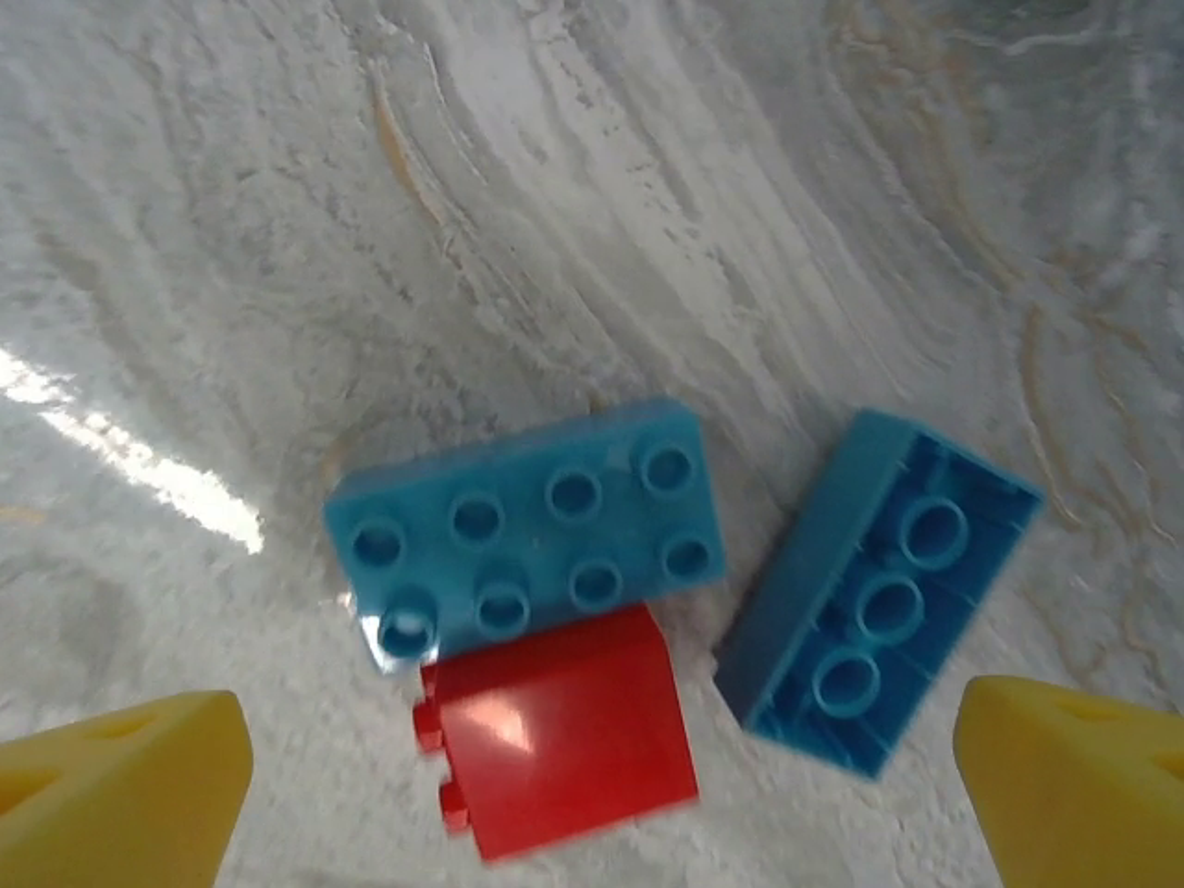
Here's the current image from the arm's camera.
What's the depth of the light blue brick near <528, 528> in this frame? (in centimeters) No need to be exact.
~12 cm
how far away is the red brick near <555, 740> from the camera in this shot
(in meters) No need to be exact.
~0.12 m
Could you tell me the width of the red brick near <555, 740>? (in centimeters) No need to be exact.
~4 cm
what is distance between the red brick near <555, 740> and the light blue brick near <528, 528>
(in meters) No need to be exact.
~0.03 m
